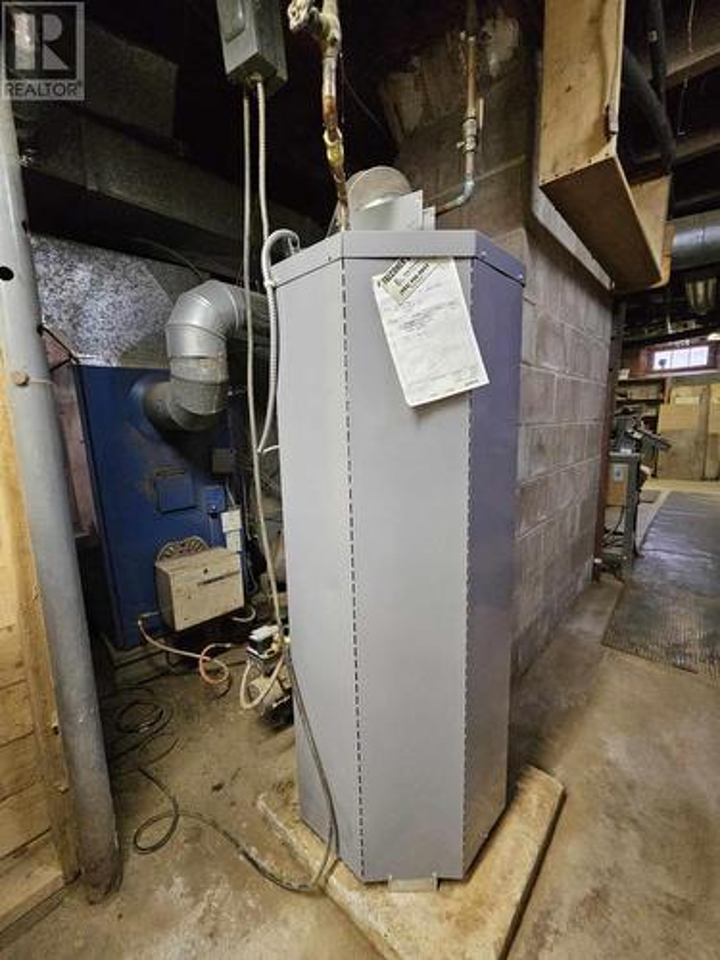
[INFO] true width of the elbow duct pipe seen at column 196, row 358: 0.6ft
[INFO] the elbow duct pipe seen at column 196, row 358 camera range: 4.6ft
